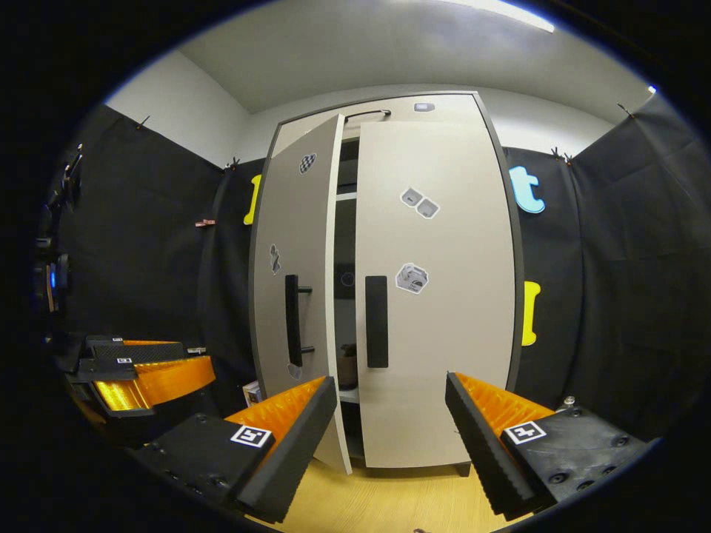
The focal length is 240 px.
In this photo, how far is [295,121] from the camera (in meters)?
0.551

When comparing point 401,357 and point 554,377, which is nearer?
point 401,357

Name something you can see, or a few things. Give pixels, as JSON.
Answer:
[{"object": "brownish shoe", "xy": [347, 363]}]

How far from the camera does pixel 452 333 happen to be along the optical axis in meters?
0.288

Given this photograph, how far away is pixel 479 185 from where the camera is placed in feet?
0.997

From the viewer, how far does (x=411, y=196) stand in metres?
0.318

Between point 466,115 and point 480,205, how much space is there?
12.12 inches

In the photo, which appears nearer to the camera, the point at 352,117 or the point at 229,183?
the point at 352,117

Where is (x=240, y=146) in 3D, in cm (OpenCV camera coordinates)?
(-94.5, -105.9, 147.2)

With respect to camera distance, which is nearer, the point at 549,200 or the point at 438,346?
the point at 438,346

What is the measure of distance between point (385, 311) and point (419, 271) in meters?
0.076

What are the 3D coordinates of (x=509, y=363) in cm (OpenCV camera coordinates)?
(21.8, 16.1, 25.8)

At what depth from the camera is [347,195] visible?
48.1cm

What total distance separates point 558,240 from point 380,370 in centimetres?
107.4

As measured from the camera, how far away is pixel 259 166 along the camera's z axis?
116.9cm

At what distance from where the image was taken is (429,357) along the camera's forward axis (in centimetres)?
29.0

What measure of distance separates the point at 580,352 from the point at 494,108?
71.17 inches

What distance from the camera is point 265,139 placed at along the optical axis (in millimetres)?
1394
